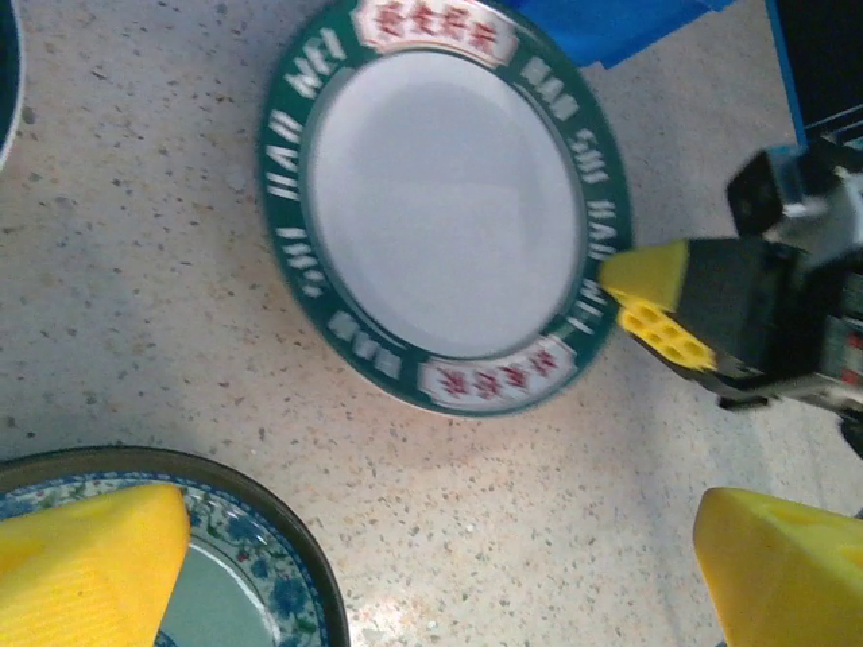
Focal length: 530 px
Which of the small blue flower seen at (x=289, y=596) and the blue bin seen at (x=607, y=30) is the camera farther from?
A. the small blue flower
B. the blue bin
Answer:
B. the blue bin
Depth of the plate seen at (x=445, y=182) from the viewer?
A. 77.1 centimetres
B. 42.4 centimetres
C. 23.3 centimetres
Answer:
C. 23.3 centimetres
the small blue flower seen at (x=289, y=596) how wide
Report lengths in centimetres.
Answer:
1.1 centimetres
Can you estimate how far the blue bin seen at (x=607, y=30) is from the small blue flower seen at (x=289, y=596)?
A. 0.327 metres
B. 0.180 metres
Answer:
A. 0.327 metres
